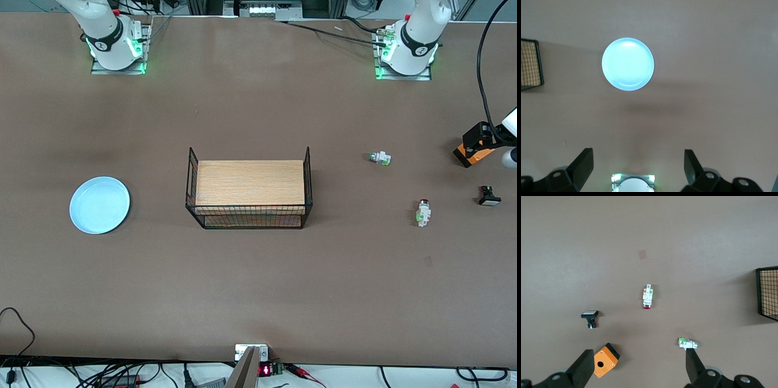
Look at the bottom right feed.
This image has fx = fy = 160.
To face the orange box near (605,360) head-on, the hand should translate fourteen centimetres left and nineteen centimetres down.
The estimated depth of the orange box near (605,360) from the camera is fifty-two centimetres.
